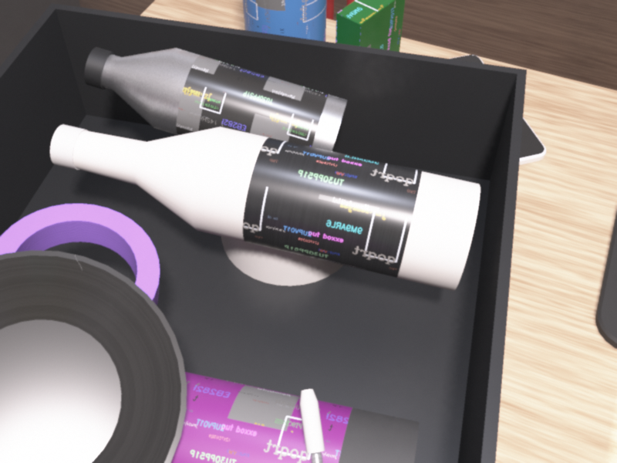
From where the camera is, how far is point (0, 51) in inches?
35.17

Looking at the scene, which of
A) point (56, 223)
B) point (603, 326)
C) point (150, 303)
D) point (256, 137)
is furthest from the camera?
point (603, 326)

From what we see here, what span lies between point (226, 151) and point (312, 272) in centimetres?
13.1

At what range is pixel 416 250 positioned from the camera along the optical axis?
1.632 feet

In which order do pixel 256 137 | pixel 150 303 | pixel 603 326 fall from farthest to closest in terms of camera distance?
pixel 603 326 → pixel 256 137 → pixel 150 303

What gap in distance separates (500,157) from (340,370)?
8.25 inches

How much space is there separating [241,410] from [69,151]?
0.234m

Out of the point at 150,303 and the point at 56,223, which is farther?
the point at 56,223

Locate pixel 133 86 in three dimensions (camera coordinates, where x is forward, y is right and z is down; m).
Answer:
(0.571, -0.132, -0.109)

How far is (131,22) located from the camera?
63.6cm

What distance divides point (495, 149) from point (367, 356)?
0.218 metres

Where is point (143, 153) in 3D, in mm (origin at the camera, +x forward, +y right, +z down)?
(535, -116, -55)

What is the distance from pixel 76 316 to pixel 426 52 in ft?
1.667

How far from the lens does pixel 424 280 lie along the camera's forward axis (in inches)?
20.32

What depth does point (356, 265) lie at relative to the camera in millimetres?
524

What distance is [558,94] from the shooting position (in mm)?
757

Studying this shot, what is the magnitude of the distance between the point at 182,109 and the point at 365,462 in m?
0.292

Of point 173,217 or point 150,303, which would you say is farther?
point 173,217

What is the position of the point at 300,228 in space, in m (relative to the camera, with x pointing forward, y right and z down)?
(0.507, -0.005, -0.002)

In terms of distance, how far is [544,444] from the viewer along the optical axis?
0.515 metres

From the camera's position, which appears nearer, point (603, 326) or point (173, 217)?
point (603, 326)

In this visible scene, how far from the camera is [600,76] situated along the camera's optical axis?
2.000 m

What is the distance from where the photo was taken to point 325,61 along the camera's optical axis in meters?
0.620
